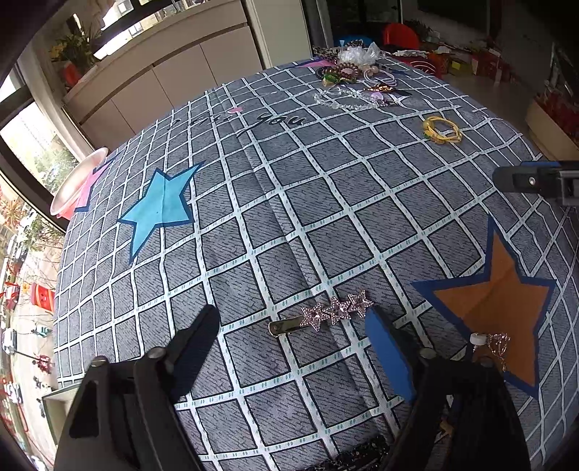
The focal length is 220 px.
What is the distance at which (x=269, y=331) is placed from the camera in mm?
134

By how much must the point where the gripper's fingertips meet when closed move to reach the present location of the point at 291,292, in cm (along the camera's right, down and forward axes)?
(0.0, -0.6, 1.1)

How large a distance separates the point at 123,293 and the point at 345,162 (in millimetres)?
244

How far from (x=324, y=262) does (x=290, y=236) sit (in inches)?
1.29

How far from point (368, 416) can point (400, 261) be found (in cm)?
10.2

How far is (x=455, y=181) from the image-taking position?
158mm

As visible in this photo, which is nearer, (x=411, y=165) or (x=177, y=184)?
(x=411, y=165)

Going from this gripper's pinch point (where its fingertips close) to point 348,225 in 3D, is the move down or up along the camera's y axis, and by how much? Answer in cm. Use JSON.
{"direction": "up", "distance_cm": 5.1}

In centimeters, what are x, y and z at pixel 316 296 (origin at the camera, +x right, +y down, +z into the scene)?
(1.6, 3.0, 13.8)

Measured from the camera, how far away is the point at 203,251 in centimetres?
17.1

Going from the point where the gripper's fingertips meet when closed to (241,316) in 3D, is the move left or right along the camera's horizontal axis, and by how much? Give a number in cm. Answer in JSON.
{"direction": "left", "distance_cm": 3.4}

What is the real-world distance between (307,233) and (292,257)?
0.020 metres

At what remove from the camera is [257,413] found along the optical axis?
10.9cm

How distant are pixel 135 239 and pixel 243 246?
0.135 metres

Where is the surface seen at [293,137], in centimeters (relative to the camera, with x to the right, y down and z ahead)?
(0.1, -11.8, 21.8)

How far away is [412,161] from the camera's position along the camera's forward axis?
0.176 meters

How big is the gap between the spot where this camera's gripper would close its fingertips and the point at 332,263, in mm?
40

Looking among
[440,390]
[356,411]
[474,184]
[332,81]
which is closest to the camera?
[440,390]

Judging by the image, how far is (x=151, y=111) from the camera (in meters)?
0.941

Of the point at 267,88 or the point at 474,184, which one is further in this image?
the point at 267,88

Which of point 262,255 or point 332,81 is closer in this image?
point 262,255

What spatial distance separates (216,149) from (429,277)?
9.94 inches

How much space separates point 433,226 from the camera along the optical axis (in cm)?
14.4

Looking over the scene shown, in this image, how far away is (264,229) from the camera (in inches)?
6.65

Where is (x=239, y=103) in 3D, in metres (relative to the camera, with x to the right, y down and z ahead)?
(-0.083, -0.226, 0.290)

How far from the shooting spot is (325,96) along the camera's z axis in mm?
255

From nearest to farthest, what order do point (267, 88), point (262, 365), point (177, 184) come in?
point (262, 365)
point (177, 184)
point (267, 88)
